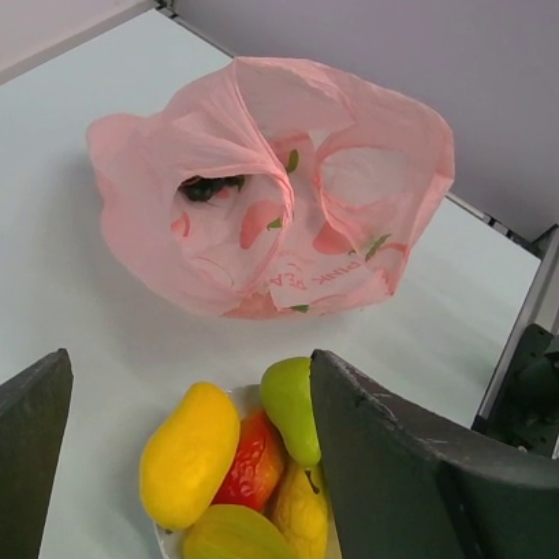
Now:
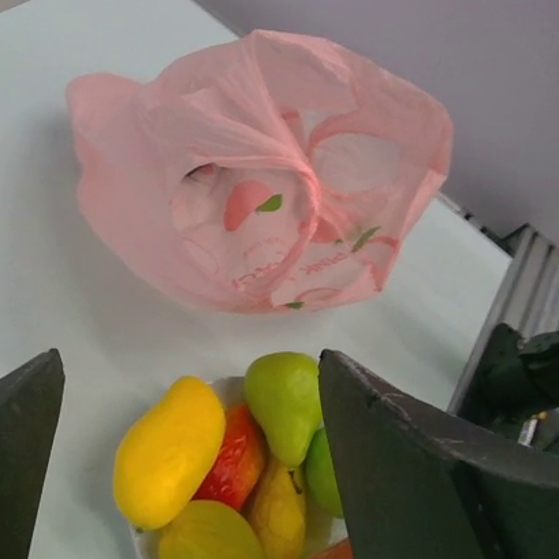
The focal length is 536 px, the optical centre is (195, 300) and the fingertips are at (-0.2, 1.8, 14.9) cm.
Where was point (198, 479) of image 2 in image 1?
[218, 480]
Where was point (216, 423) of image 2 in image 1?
[231, 425]
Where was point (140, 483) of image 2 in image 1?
[164, 486]
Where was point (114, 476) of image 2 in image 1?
[140, 481]
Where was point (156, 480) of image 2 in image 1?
[179, 483]
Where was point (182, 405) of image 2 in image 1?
[197, 409]
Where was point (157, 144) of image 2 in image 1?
[154, 166]
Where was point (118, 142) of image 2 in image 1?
[123, 169]
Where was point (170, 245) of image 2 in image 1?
[173, 256]
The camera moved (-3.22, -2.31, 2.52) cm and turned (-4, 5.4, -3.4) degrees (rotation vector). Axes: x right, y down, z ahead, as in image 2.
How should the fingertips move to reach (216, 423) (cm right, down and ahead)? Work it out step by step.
In image 1: (231, 425)
Lens distortion: small
Without the rotation = (231, 425) rotated by (4, -5.4, 3.4) degrees = (174, 386)
Shift in x = 174 - 216 = -42 px
Pixels from centre = 174 - 195 = -21 px
Depth = (focal length × move right - pixels from centre × move ahead) / shift = (536 × (-3.22) - (-21) × 2.52) / (-42) = (-1725.92 - (-52.92)) / (-42) = -1673 / (-42) = 39.8 cm
Right of the camera = (x - centre x) × depth / focal length = (216 - 195) × 39.8 / 536 = 1.6 cm
Down from the camera = (y - centre y) × depth / focal length = (423 - 300) × 39.8 / 536 = 9.1 cm
Offset = (right, down, depth) - fingertips = (1.6, 9.1, 39.8) - (-0.2, 1.8, 14.9) = (1.8, 7.3, 24.9) cm
Between the fingers? no
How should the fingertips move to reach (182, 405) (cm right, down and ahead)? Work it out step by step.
In image 1: (197, 409)
Lens distortion: small
Without the rotation = (197, 409) rotated by (4, -5.4, 3.4) degrees = (141, 369)
Shift in x = 141 - 182 = -41 px
Pixels from centre = 141 - 195 = -54 px
Depth = (focal length × move right - pixels from centre × move ahead) / shift = (536 × (-3.22) - (-54) × 2.52) / (-41) = (-1725.92 - (-136.08)) / (-41) = -1589.84 / (-41) = 38.8 cm
Right of the camera = (x - centre x) × depth / focal length = (182 - 195) × 38.8 / 536 = -0.9 cm
Down from the camera = (y - centre y) × depth / focal length = (405 - 300) × 38.8 / 536 = 7.6 cm
Offset = (right, down, depth) - fingertips = (-0.9, 7.6, 38.8) - (-0.2, 1.8, 14.9) = (-0.7, 5.8, 23.9) cm
Between the fingers? no
